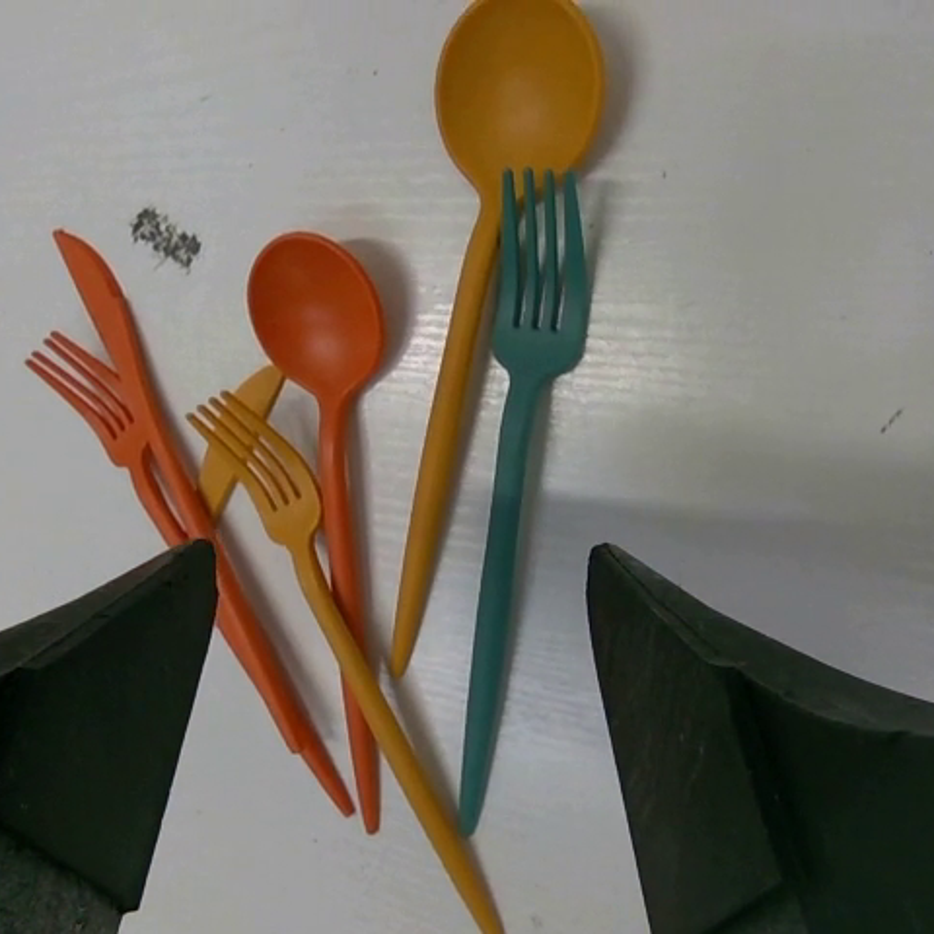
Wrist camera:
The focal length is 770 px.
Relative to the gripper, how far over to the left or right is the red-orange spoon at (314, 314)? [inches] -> Left: 1.0 inches.
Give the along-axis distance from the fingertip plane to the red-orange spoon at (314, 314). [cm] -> Approx. 8.1 centimeters.
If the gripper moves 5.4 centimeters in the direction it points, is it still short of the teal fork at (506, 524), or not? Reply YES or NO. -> NO.
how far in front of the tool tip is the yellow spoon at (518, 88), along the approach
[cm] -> Approx. 9.6 centimeters.
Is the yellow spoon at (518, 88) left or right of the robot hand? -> Right.
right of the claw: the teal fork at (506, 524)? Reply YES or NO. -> YES.
